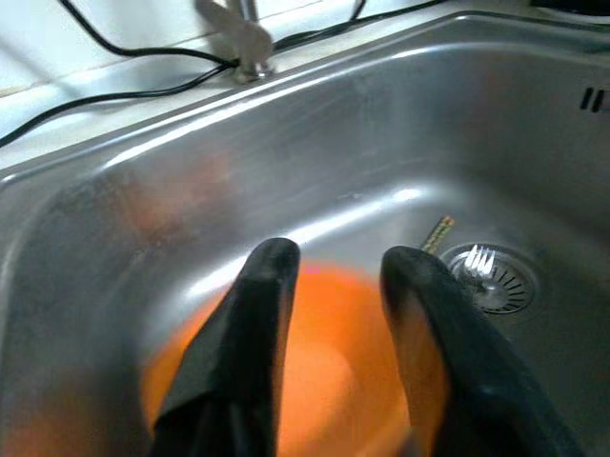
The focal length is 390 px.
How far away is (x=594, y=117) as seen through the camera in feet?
1.126

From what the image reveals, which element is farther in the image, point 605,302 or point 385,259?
point 605,302

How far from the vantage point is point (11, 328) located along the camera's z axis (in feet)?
0.664

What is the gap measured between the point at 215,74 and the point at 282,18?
0.108 m

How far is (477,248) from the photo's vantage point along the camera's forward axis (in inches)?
17.07

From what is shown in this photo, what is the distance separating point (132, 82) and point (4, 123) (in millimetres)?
121

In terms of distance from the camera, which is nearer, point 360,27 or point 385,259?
point 385,259

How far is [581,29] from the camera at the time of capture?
36.3cm

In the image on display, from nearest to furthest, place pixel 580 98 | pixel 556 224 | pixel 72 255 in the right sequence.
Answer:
pixel 72 255, pixel 580 98, pixel 556 224

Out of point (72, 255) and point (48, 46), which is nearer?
point (72, 255)

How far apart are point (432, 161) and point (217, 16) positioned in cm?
29.5

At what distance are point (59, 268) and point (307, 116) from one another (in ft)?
0.840

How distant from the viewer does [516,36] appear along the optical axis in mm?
388

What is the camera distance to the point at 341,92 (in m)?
0.396

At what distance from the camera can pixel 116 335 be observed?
0.991ft

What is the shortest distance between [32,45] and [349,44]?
0.311 meters

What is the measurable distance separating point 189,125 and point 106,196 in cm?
9.4

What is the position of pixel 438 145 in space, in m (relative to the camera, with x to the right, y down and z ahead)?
(0.160, -0.100, 0.462)

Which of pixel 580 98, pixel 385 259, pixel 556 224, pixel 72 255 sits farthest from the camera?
pixel 556 224

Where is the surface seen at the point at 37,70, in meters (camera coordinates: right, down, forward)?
(-0.251, -0.147, 0.356)

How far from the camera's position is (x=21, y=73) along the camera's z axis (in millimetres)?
352

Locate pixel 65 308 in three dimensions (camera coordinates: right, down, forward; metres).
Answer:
(-0.161, 0.054, 0.254)

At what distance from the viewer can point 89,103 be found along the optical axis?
1.230 ft
